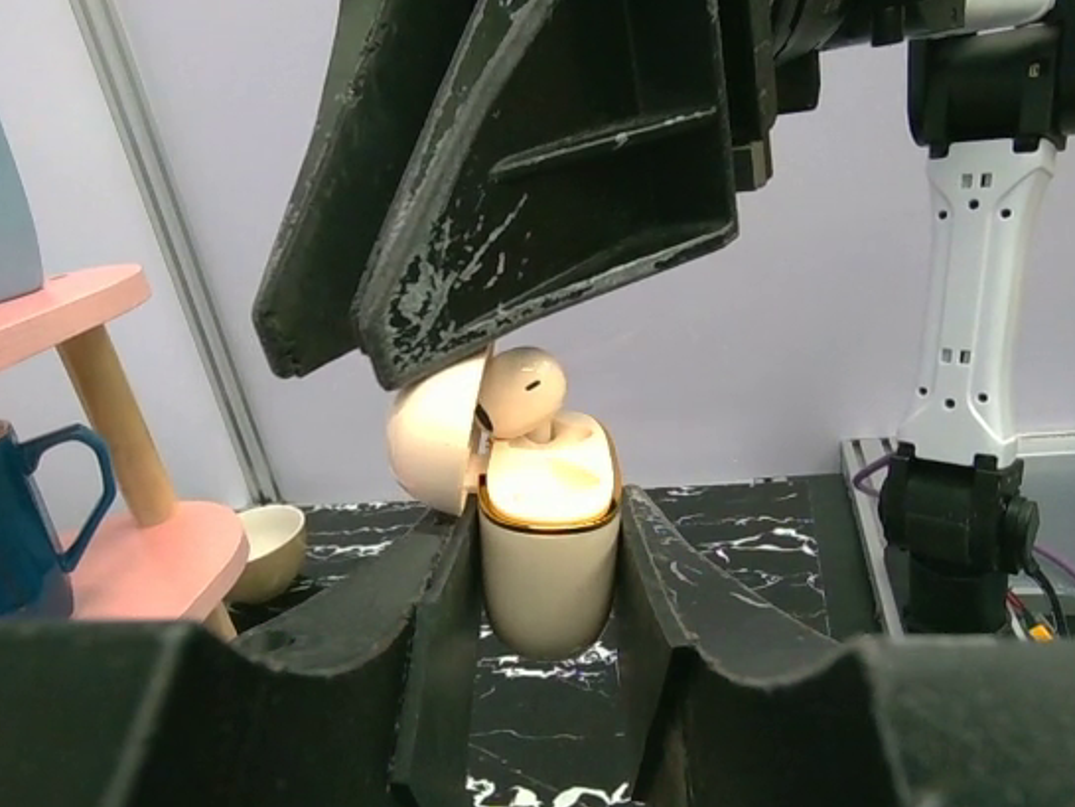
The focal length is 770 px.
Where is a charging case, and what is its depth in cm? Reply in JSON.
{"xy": [549, 496], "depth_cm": 11.5}
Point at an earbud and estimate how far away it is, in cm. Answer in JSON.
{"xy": [523, 379], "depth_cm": 12.7}
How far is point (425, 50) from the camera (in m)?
0.14
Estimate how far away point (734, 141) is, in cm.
15.7
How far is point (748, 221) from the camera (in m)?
0.77
